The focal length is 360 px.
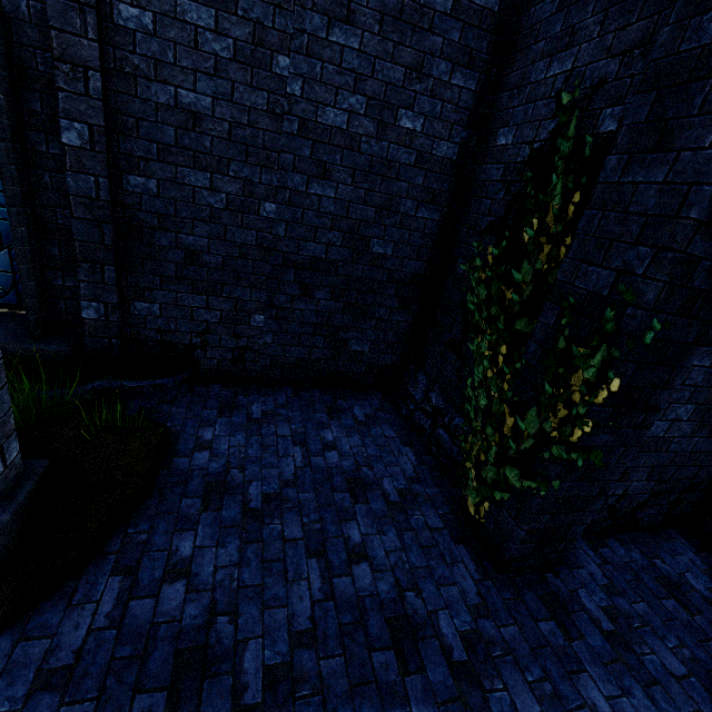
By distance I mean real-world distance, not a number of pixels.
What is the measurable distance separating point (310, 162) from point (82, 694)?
5.05 m

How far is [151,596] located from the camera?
262cm

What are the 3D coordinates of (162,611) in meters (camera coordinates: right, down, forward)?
(-1.39, 1.83, 2.55)

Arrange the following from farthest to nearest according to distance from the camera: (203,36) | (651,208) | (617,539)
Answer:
(617,539) → (203,36) → (651,208)

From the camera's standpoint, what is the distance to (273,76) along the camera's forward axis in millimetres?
3936

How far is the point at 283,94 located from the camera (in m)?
4.03

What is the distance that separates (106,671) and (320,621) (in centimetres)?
138

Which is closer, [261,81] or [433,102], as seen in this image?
[261,81]

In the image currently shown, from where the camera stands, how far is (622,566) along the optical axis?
12.3 ft

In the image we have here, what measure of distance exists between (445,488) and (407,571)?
1.28 m

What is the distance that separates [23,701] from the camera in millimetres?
2020

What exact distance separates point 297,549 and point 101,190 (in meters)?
4.33

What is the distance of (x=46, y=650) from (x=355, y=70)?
228 inches

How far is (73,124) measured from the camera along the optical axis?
3.67 m

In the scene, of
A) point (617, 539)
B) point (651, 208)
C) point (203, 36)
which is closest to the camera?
point (651, 208)

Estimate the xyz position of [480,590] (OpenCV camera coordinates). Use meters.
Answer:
(1.11, 2.10, 3.19)

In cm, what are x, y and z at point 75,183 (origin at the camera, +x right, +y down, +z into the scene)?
(-307, -189, 389)

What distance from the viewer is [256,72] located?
12.8 ft

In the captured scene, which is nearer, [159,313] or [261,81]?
[261,81]

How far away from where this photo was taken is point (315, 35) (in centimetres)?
387

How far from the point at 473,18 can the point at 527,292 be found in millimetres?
3373

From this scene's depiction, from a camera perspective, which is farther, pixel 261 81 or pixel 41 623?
pixel 261 81

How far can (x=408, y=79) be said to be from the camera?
13.9 feet
